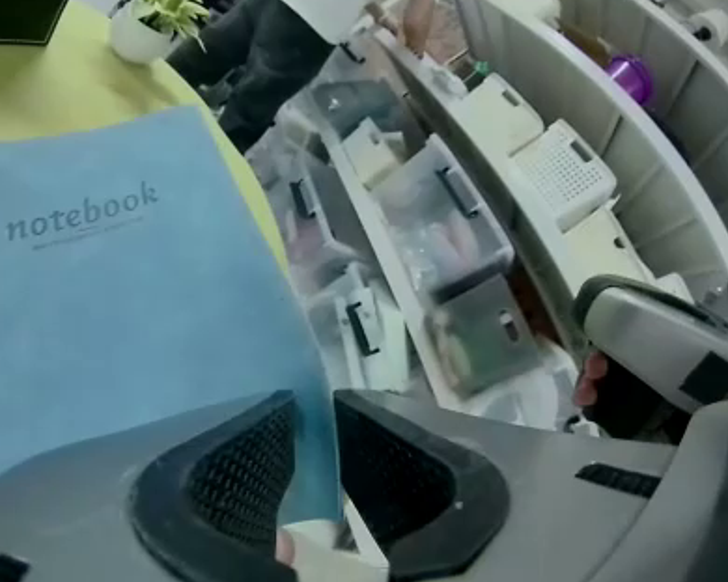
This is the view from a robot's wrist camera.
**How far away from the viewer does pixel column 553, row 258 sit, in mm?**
Looks like 680 millimetres.

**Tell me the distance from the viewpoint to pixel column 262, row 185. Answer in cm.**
112 centimetres from the camera.

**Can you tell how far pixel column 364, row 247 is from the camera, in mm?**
It's roughly 955 millimetres from the lens.

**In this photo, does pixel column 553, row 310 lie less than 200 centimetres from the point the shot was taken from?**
Yep.

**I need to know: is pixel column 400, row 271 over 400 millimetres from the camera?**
Yep.

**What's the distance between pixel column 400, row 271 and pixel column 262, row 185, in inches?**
Around 29 inches.

